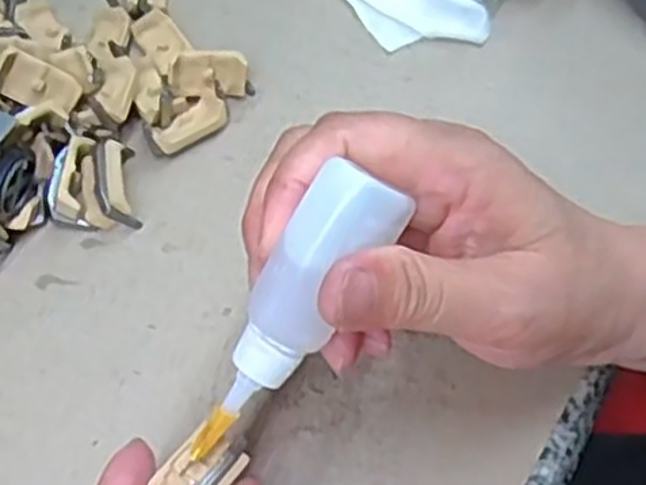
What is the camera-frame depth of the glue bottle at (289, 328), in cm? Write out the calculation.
Edge pixels: (370, 176), (195, 461)
Physical size across the view ~ 8.8 cm
Size in pixels = sqrt((370 - 195)**2 + (461 - 176)**2) = 334 px
Focal length ~ 890 px
Distance from the camera = focal length * physical size / size in pixels = 890 * 8.8 / 334 = 23.4 cm
